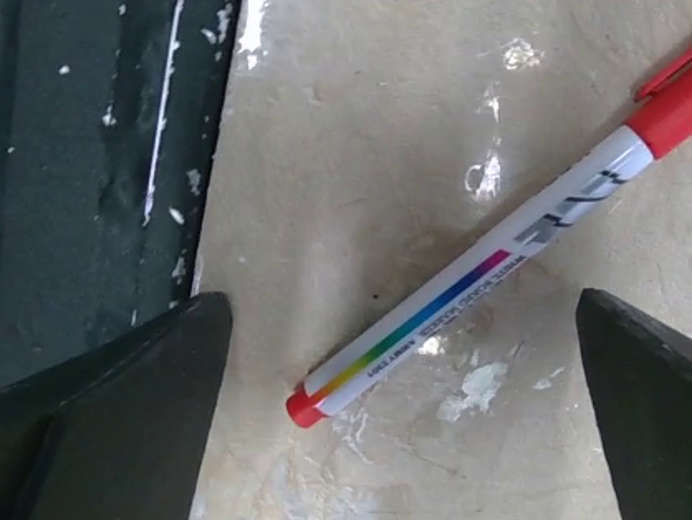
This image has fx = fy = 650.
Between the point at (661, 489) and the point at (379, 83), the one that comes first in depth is the point at (661, 489).
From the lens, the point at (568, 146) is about 137 mm away.
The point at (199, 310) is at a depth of 127 mm.
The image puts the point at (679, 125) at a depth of 126 mm.
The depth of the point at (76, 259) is 149 mm.
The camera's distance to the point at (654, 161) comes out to 137 mm.
